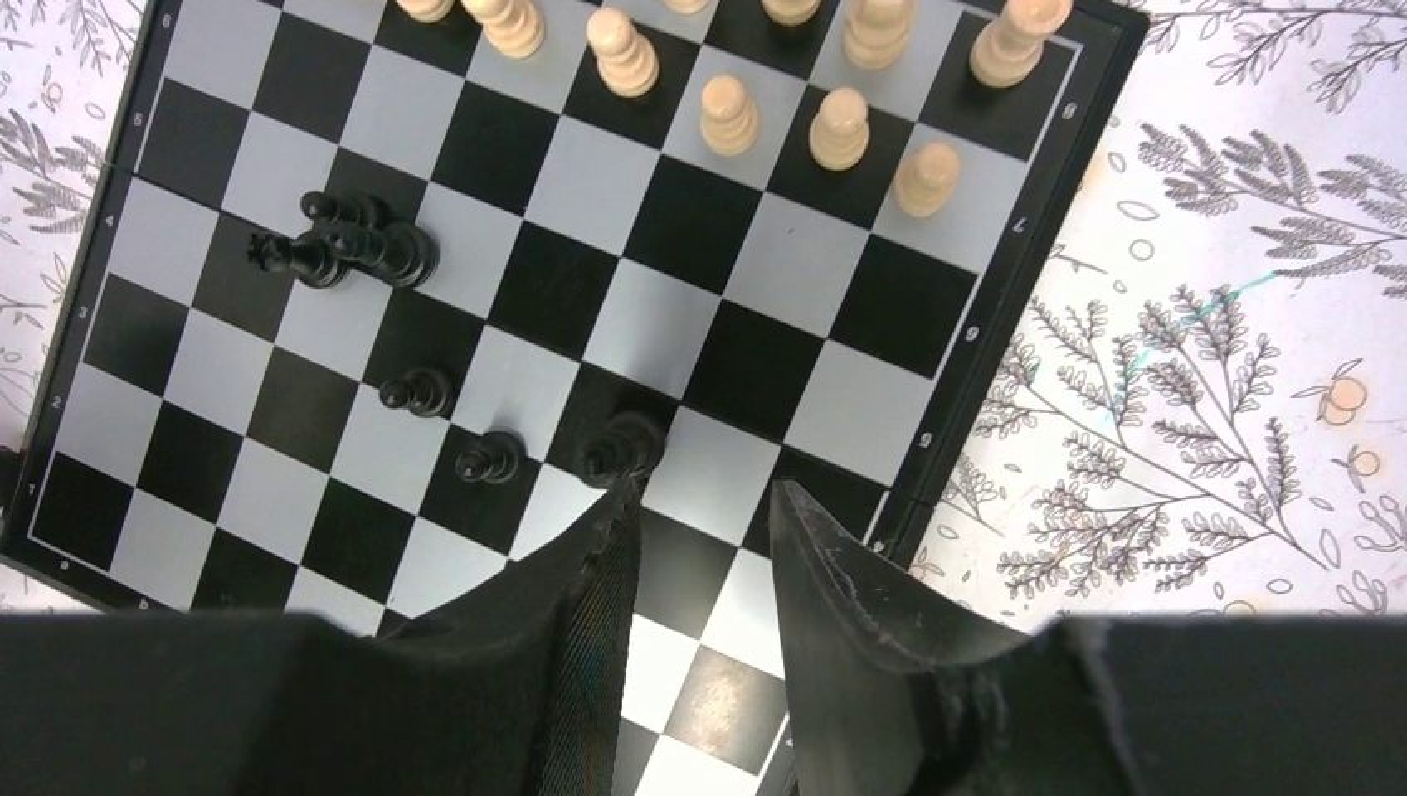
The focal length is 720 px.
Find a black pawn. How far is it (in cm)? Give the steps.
Location: (417, 393)
Endpoints: (380, 393), (450, 393)
Span in the image = 450 - 380 = 70 px
Physical span ≈ 2.0 cm
Distance from the camera = focal length · physical span / span in the image = 720 · 2.0 / 70 = 20.6 cm
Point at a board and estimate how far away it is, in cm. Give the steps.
Location: (701, 289)
Endpoints: (120, 127), (965, 435)
Span in the image = √((965 - 120)² + (435 - 127)²) = 899 px
Physical span ≈ 27.8 cm
Distance from the camera = focal length · physical span / span in the image = 720 · 27.8 / 899 = 22.3 cm
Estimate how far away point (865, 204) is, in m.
0.197
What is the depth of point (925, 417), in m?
0.199
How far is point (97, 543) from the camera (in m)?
0.238
